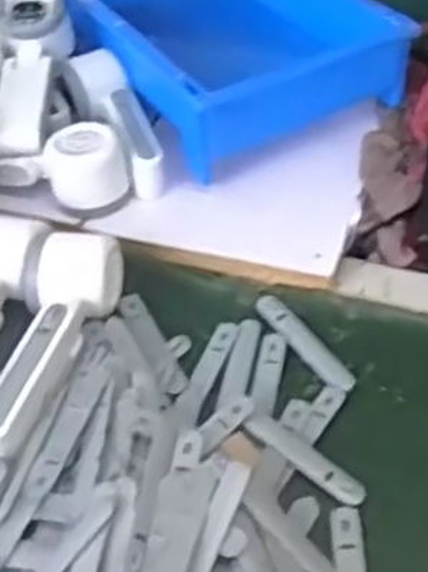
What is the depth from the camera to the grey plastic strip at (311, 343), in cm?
59.2
